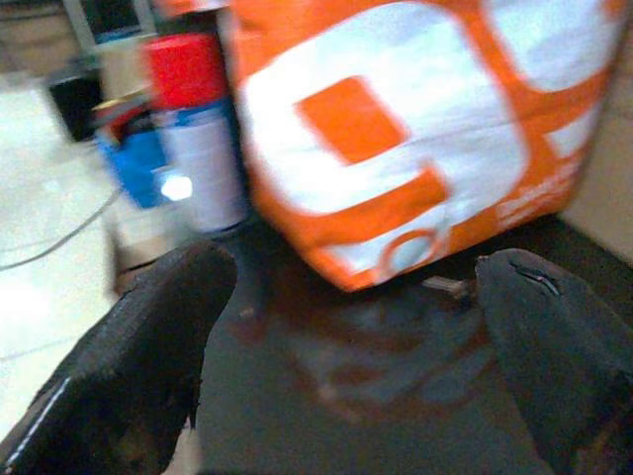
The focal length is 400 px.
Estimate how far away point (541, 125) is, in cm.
31.4
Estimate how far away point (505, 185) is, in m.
0.338
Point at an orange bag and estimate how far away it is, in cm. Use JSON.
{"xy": [413, 128], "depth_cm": 28.2}
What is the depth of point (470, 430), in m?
0.266
